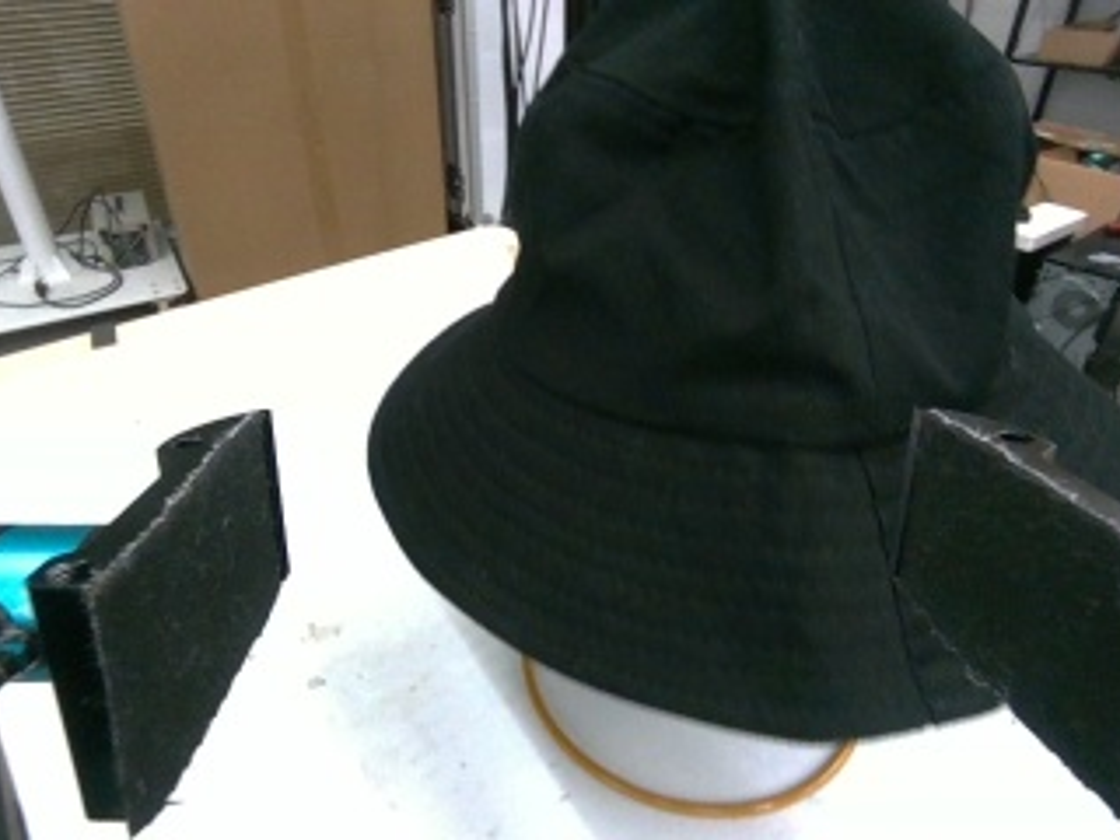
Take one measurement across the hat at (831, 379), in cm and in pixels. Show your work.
Real span ≈ 18.3 cm
Edge pixels: (665, 709), (996, 56)
Span in pixels = √((996 − 665)² + (709 − 56)²) = 732 px
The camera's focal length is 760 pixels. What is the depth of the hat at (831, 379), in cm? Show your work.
Depth = focal length × real span ÷ span in pixels = 760 × 18.3 ÷ 732 = 19.0 cm
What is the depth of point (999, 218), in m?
0.191
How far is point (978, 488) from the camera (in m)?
0.083
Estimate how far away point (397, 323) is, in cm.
66.1
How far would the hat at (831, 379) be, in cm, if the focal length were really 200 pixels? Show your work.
Depth = focal length × real span ÷ span in pixels = 200 × 18.3 ÷ 732 = 5.0 cm
